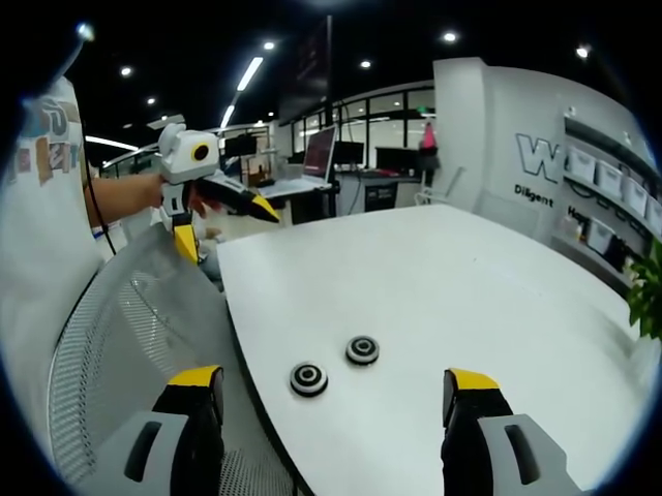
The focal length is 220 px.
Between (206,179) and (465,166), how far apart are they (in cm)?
235.2

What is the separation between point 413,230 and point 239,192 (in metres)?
0.581

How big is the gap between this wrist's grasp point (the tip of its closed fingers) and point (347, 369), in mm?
144

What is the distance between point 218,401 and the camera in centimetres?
7.7

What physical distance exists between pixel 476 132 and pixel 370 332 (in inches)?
92.57

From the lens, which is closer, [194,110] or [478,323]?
[478,323]

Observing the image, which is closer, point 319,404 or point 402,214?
point 319,404

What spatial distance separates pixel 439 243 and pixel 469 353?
0.420 m

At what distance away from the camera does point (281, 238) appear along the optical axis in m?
0.620

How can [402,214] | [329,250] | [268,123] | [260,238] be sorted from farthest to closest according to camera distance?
1. [268,123]
2. [402,214]
3. [260,238]
4. [329,250]

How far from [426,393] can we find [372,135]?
157.07 inches

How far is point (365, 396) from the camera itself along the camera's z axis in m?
0.214

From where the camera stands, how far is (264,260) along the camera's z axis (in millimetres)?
497

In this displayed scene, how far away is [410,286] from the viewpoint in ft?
1.343

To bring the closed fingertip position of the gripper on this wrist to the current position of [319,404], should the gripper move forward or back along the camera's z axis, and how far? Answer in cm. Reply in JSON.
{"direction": "forward", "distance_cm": 8.0}

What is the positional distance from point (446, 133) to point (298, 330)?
2505 mm

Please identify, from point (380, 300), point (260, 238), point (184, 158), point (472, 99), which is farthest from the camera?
point (472, 99)

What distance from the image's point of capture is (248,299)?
37.2 cm

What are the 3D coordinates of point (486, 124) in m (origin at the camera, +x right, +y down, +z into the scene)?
(1.531, -1.383, 1.458)

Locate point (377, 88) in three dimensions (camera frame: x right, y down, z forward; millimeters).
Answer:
(686, -2760, 2606)

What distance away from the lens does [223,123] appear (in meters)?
3.457

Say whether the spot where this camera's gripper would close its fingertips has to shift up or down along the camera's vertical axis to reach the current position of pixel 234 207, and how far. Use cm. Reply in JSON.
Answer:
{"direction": "up", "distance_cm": 13.7}

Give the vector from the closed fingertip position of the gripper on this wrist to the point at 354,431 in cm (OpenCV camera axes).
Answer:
(1.7, 11.2, 5.0)

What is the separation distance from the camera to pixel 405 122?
108.43 inches

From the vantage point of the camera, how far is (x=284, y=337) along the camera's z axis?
0.296 metres

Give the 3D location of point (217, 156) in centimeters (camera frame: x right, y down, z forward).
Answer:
(-15.6, -14.3, 24.0)

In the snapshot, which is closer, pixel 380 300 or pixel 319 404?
pixel 319 404
